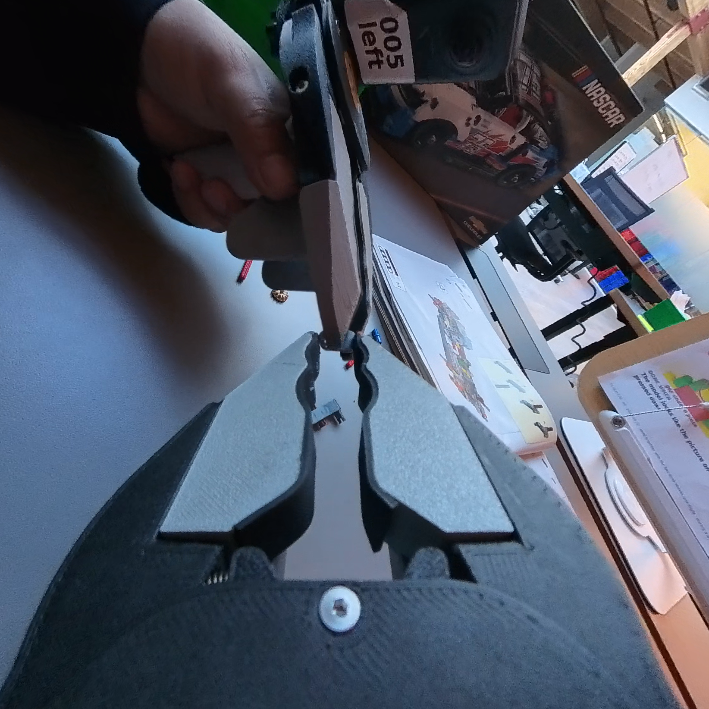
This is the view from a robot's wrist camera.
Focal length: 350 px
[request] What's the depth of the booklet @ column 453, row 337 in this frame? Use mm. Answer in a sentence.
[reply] The camera is 384mm from the booklet @ column 453, row 337.
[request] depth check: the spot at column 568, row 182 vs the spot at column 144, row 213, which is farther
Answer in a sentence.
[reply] The spot at column 568, row 182 is the farther one.
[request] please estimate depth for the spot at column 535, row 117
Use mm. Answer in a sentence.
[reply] I'd say 538mm.
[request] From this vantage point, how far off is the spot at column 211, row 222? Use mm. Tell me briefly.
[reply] Somewhere near 195mm.
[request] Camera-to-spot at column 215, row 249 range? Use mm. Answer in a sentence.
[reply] The spot at column 215, row 249 sits about 243mm away.
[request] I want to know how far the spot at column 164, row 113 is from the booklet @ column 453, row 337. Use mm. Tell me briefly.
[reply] About 307mm apart.
